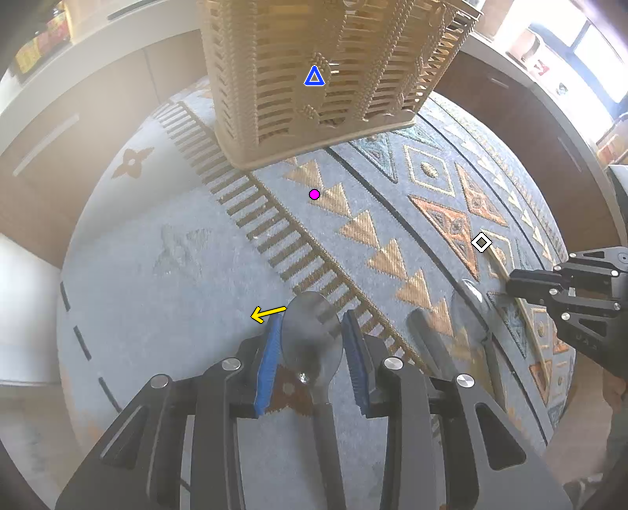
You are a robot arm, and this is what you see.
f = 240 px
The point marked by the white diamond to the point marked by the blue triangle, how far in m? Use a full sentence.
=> The 3D distance between the point marked by the white diamond and the point marked by the blue triangle comes to 0.18 m.
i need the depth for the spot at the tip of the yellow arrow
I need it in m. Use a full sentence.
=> The camera's distance to the spot at the tip of the yellow arrow comes out to 0.13 m.
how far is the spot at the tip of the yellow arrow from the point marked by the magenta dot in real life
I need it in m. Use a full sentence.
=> The vector from the point marked by the magenta dot to the spot at the tip of the yellow arrow has a length of 0.09 m.
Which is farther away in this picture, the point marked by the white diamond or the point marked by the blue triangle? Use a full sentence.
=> When the point marked by the white diamond and the point marked by the blue triangle are compared by camera distance, the farther is the point marked by the white diamond.
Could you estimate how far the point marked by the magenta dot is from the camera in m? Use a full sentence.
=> In this image, the depth of the point marked by the magenta dot is roughly 0.16 m.
